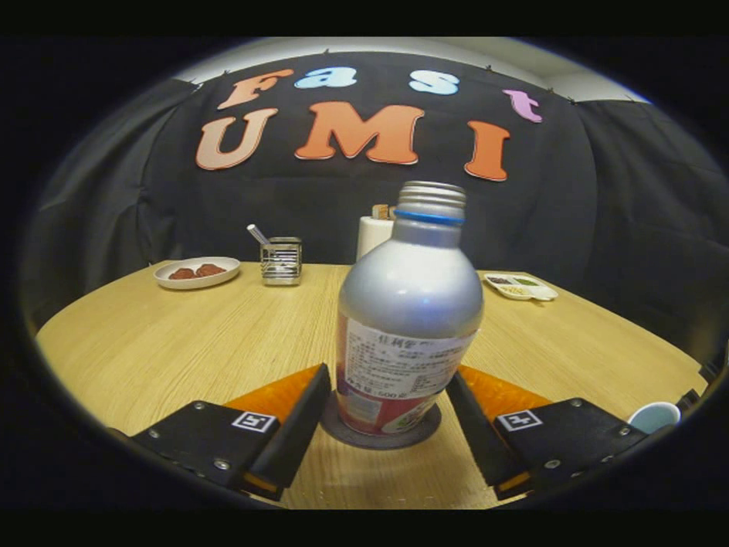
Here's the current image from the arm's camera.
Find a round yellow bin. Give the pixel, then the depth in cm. I don't see the round yellow bin anywhere in the frame.
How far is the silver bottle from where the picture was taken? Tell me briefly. Maybe 8.9 cm.
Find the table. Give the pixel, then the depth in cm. 189,343, 23.5 cm
